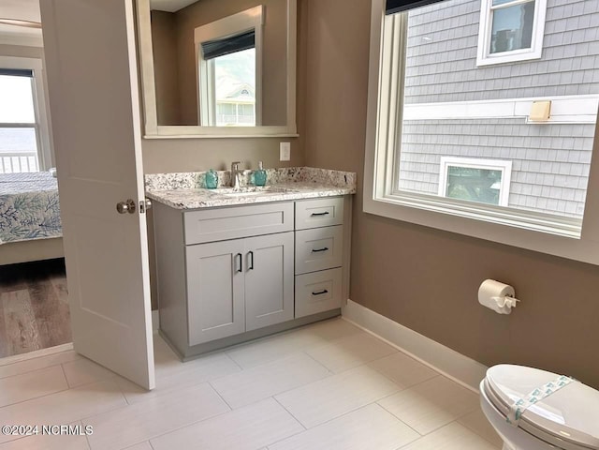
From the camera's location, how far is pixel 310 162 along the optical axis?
3.17 m

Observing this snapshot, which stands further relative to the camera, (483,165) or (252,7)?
(252,7)

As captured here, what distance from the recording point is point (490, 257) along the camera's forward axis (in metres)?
2.09

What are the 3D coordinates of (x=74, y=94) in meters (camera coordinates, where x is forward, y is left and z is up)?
(2.11, 1.06, 0.61)

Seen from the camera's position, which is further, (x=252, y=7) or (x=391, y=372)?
(x=252, y=7)

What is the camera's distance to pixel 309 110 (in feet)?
10.2

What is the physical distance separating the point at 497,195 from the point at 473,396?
0.97m

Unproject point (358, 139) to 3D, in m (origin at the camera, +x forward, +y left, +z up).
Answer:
(2.74, -0.36, 0.52)

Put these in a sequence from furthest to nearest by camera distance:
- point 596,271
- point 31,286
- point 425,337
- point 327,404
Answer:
point 31,286
point 425,337
point 327,404
point 596,271

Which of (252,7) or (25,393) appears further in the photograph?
(252,7)

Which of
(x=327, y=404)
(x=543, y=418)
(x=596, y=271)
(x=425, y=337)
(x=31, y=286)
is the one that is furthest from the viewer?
(x=31, y=286)

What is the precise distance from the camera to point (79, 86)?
2076mm

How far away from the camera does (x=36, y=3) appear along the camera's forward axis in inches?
179

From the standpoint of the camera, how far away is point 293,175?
317 cm

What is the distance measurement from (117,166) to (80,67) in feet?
1.59

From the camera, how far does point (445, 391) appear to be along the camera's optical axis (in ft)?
7.24

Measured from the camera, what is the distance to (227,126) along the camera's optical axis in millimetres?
2846

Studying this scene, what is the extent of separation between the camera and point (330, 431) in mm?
1895

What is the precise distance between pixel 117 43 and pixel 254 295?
1439mm

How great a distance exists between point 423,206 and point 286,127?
1154mm

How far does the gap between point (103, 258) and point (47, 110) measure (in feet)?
17.6

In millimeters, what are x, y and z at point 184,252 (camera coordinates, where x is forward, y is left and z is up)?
(2301, 588, -142)

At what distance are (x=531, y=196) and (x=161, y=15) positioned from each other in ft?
7.03
